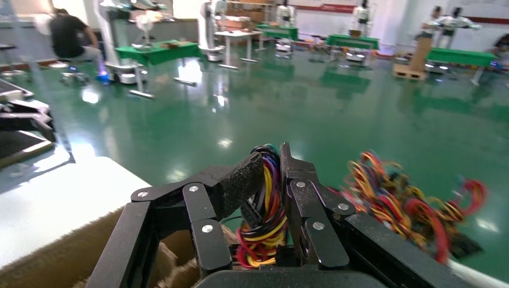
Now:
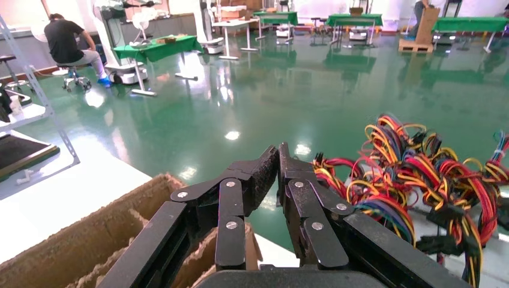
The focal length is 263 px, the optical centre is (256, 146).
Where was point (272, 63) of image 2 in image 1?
[270, 76]
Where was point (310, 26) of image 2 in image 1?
[309, 42]
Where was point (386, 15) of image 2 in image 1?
[384, 40]
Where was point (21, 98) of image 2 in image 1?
[23, 93]
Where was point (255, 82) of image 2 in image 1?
[252, 92]
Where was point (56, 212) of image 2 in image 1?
[52, 208]
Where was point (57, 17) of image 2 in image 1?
[63, 12]
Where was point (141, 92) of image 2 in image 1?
[139, 93]
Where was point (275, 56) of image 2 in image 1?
[274, 68]
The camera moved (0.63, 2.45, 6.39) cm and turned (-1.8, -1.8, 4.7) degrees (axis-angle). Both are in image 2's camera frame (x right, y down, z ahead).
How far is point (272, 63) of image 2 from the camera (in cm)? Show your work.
Same point in image 1: (270, 76)
Lens distortion: small
Without the rotation = (270, 76) rotated by (1.8, 1.8, -4.7) degrees = (272, 66)
Shift in y = 66 - 63 = 3 px, too small to triangulate
Depth ≈ 514.7 cm
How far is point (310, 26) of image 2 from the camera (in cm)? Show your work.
Same point in image 1: (309, 42)
Lens distortion: small
Without the rotation = (309, 42) rotated by (1.8, 1.8, -4.7) degrees = (309, 27)
Shift in x = 309 - 310 = -1 px, too small to triangulate
Depth ≈ 856.0 cm
